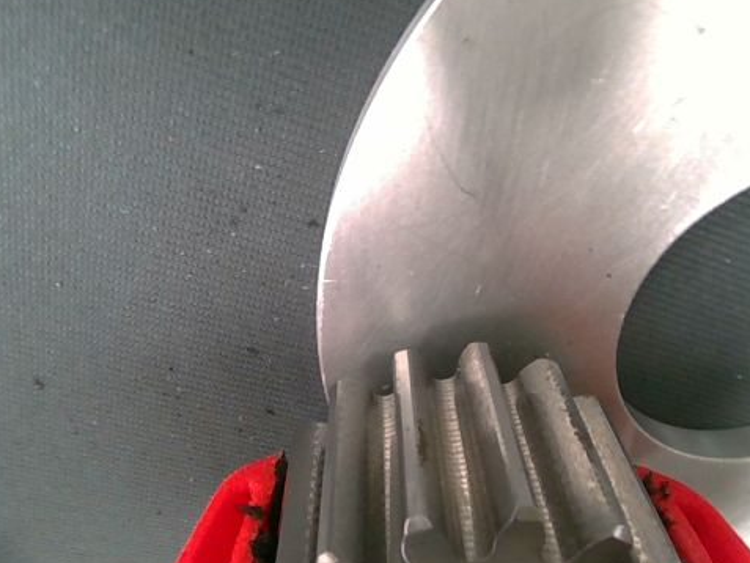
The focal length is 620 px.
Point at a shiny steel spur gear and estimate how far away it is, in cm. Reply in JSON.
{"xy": [474, 554], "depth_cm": 6.4}
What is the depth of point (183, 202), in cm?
8.3
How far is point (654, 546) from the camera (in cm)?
6.7
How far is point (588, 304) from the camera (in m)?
0.091
